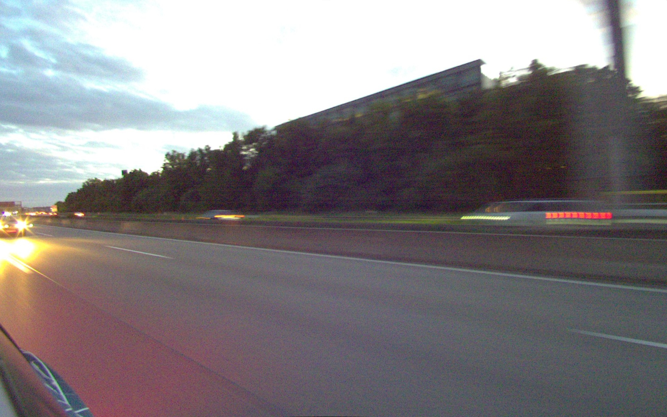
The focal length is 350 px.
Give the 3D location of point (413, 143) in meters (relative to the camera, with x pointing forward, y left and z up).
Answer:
(43.30, -10.70, 7.79)

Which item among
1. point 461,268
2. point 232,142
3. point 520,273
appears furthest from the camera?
point 232,142

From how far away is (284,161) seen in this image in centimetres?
5940

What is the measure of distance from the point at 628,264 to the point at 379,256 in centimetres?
588

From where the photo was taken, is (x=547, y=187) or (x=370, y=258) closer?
(x=370, y=258)

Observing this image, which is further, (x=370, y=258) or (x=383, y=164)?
(x=383, y=164)

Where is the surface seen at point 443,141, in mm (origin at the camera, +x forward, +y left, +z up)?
(41451, -13726, 7679)

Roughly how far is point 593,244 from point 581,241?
21 cm

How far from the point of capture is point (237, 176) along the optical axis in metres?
63.9

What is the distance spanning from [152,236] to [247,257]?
1384 centimetres

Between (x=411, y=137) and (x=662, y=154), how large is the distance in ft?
69.5

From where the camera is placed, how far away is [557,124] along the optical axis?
3118cm

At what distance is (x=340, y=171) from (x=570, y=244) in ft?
128

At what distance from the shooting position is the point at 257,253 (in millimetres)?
12687

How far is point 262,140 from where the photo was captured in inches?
2431

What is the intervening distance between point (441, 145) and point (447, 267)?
32.1 m

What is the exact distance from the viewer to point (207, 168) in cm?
7230

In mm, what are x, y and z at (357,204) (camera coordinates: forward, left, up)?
(42869, -3641, 345)

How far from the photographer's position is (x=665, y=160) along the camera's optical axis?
2630cm

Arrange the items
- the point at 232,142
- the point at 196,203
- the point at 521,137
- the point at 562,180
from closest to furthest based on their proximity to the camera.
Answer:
the point at 562,180 < the point at 521,137 < the point at 232,142 < the point at 196,203

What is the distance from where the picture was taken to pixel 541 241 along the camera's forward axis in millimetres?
8059

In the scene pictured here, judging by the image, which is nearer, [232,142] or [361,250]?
[361,250]

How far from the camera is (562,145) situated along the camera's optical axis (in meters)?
31.9
